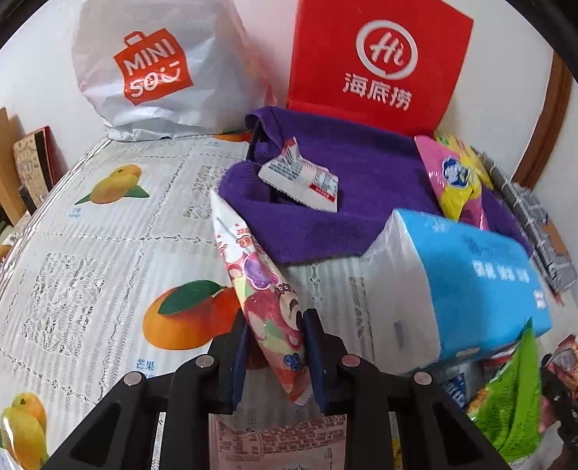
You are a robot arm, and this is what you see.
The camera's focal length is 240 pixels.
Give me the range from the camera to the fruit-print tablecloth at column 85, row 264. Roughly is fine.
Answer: Its depth is about 13 cm.
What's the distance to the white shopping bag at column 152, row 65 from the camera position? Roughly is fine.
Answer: Maybe 19 cm.
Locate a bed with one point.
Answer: This image doesn't seem to have a bed in it.
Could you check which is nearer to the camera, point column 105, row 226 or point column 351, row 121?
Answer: I'd say point column 105, row 226.
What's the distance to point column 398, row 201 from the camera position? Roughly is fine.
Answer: It's 23 cm away.
